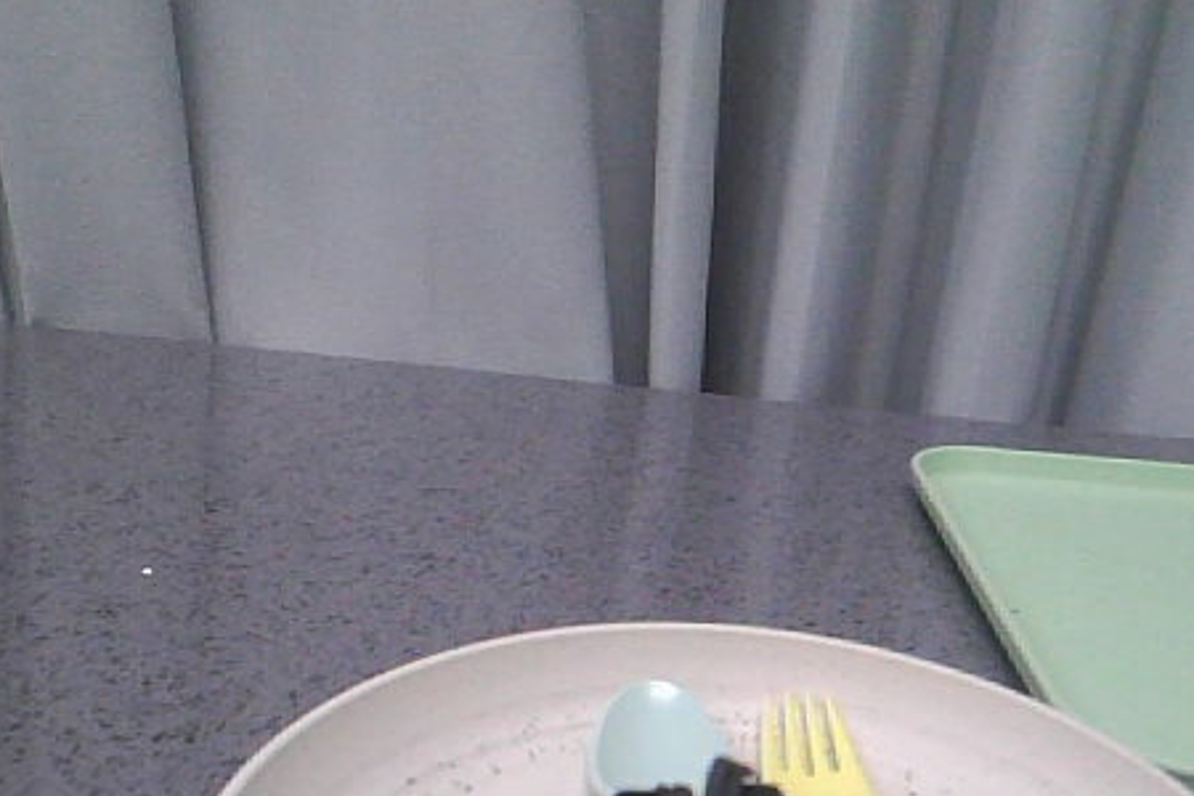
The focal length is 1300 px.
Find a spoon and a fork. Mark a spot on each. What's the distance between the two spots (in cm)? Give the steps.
Spoon: pixel (654, 741), depth ≈ 30.2 cm
Fork: pixel (807, 754), depth ≈ 30.7 cm
Difference across the image ≈ 3.6 cm
Depth difference = 30.7 − 30.2 = 0.5 cm
Total distance = √(difference across the image² + depth difference²) = √(3.6² + 0.5²) = 3.6 cm
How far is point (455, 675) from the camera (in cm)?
29.6
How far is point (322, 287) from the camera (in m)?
0.623
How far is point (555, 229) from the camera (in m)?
0.615
